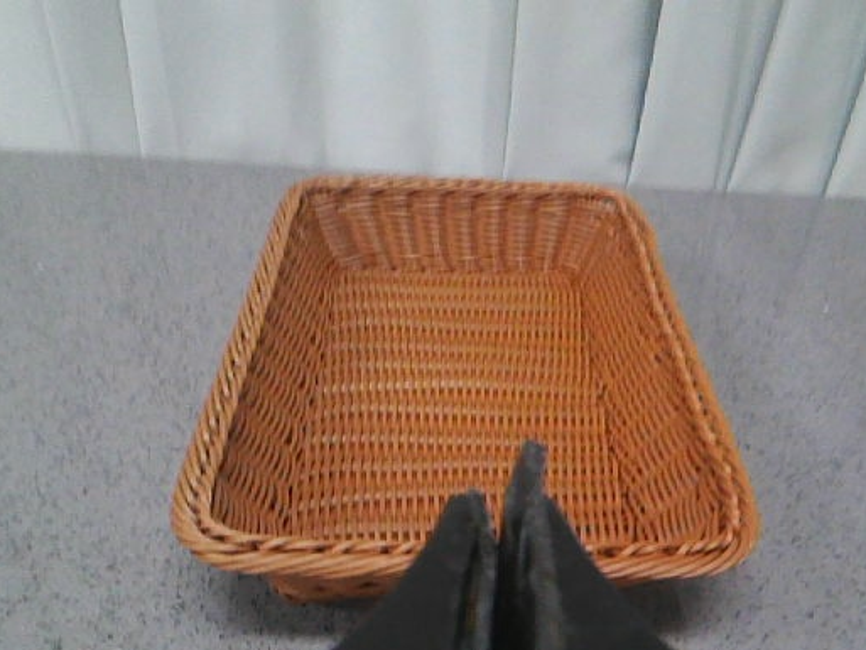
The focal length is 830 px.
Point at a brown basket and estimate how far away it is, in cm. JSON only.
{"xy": [431, 325], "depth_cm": 54.2}
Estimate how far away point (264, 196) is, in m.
0.690
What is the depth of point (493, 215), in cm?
58.6
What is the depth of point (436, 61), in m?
0.688
